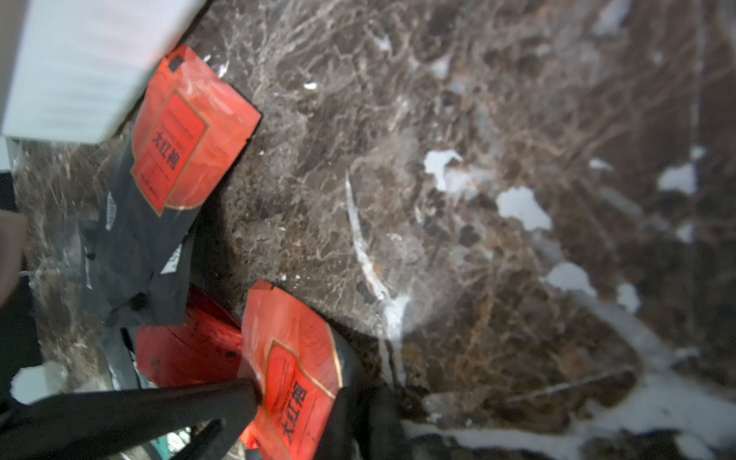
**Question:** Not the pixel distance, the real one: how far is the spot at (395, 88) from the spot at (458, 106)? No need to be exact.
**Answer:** 2 cm

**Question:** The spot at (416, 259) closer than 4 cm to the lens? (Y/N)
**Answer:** N

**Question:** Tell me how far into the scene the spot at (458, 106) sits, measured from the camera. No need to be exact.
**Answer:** 8 cm

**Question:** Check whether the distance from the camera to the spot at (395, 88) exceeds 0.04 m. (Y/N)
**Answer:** Y

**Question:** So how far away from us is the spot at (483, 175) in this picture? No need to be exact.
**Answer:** 8 cm

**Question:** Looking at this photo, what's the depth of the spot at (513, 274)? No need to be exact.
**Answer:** 7 cm

